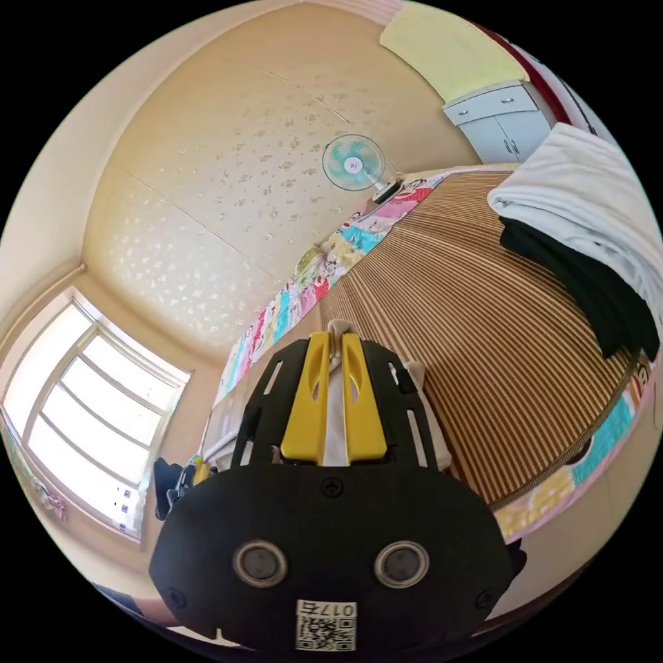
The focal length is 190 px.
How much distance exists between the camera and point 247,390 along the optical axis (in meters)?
1.025

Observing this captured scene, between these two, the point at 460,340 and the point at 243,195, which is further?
the point at 243,195

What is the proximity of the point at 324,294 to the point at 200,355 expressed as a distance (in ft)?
7.040

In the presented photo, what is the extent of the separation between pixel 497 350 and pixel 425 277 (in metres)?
0.280

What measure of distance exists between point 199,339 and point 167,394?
2.639 feet

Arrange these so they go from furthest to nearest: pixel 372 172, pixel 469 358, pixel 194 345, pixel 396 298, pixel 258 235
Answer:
pixel 194 345
pixel 258 235
pixel 372 172
pixel 396 298
pixel 469 358

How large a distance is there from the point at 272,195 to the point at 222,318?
4.465 feet

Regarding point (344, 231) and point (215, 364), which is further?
point (215, 364)

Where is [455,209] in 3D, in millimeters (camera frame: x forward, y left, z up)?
(489, -412, 428)

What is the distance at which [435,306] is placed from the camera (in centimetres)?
39.2

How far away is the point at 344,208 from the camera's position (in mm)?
1372

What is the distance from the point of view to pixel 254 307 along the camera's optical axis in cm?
188.5

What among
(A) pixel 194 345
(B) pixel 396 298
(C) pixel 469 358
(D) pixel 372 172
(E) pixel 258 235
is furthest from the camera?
(A) pixel 194 345

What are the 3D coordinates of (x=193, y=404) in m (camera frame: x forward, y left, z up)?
(1.782, 1.575, -0.751)

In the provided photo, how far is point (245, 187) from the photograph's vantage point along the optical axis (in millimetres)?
1195

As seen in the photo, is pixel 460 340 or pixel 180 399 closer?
pixel 460 340

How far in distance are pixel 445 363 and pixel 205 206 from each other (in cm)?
197.5

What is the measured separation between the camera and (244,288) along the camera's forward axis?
174.9cm

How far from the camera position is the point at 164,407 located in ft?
5.433

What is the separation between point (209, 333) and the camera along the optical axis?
203.8cm

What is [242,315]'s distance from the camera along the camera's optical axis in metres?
1.937

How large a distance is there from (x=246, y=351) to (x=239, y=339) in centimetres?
68.7

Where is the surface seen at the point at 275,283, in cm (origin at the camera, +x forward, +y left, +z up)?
(174.6, 53.7, 50.9)
